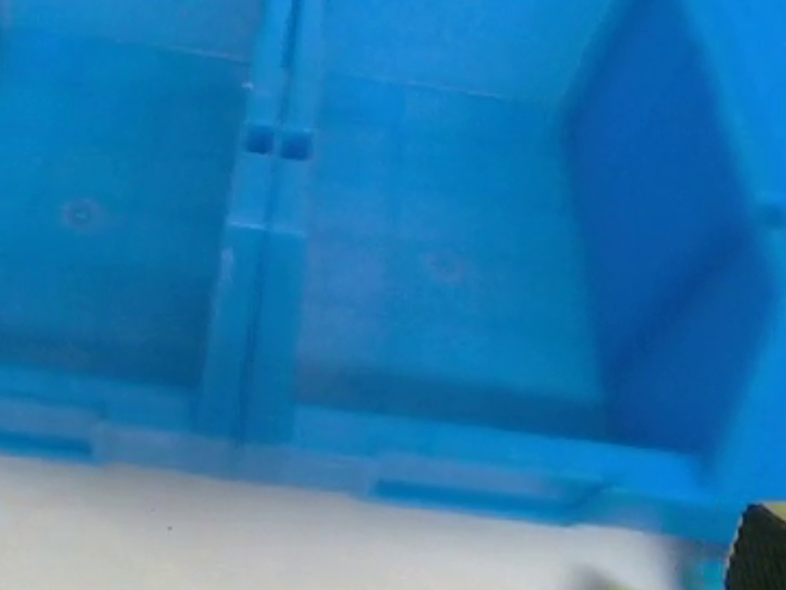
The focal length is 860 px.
how much do we shift the wrist sideways to center the fingers on the blue tray at 190,149
Report lengths in centimeters. Answer in a sentence.
Seen from the wrist camera, the blue tray at 190,149 is offset from the fingertips by 4.6 cm to the left.
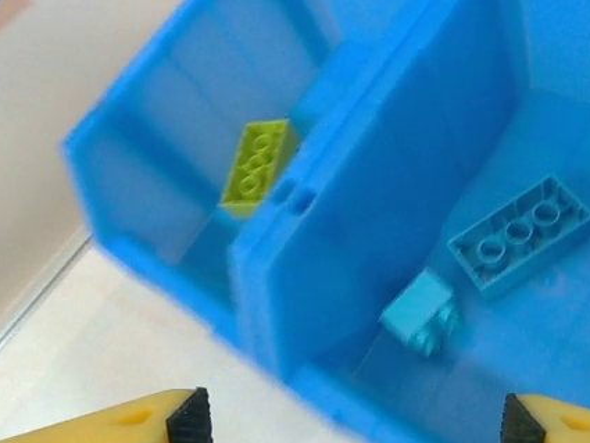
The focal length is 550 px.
how much do we shift the wrist sideways to center the fingers on the blue lego at 543,222
Report lengths in centimeters. Answer in a sentence.
Seen from the wrist camera, the blue lego at 543,222 is offset from the fingertips by 9.2 cm to the right.
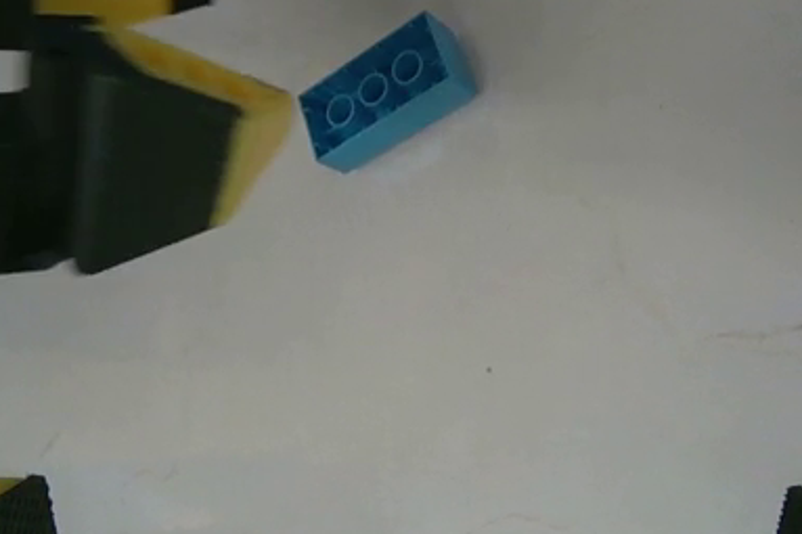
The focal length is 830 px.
how much do we shift the wrist sideways to center the fingers on the blue brick at 411,80
Report lengths in centimeters. Answer in a sentence.
Seen from the wrist camera, the blue brick at 411,80 is offset from the fingertips by 0.1 cm to the left.
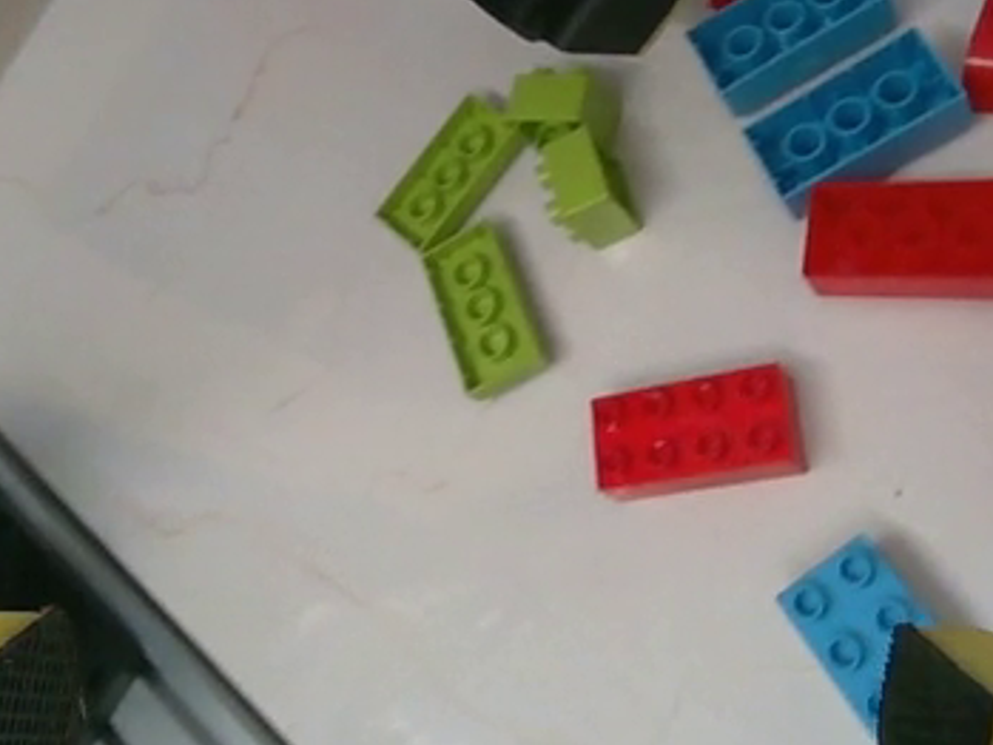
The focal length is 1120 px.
how much do we shift the wrist sideways to center the fingers on the light-blue lego at 846,607
Report lengths in centimeters. Answer in a sentence.
Seen from the wrist camera, the light-blue lego at 846,607 is offset from the fingertips by 10.3 cm to the right.
